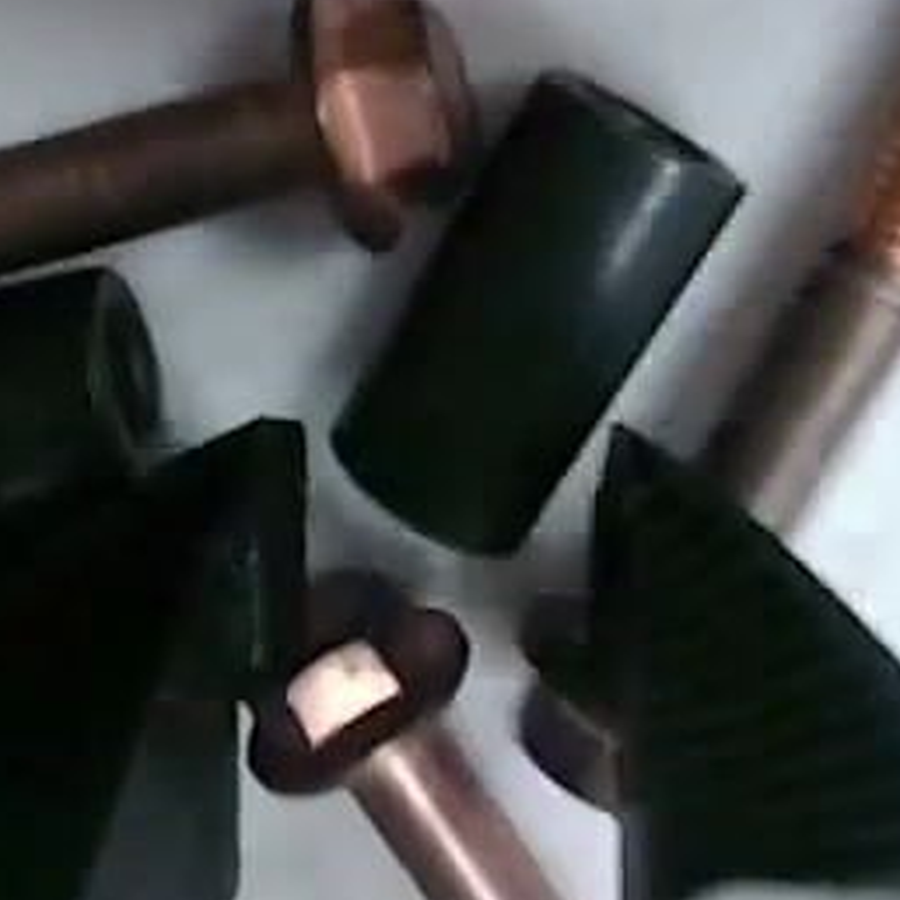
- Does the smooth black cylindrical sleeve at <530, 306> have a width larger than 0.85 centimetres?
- Yep.
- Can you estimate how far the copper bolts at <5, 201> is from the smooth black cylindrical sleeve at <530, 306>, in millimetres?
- 46 millimetres.
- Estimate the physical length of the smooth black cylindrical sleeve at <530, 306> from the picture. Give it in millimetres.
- 39 millimetres.
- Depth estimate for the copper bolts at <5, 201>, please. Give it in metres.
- 0.134 metres.
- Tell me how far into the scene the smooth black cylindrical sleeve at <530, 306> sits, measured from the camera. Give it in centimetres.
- 12.2 centimetres.
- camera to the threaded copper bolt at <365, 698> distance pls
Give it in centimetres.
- 13.1 centimetres.
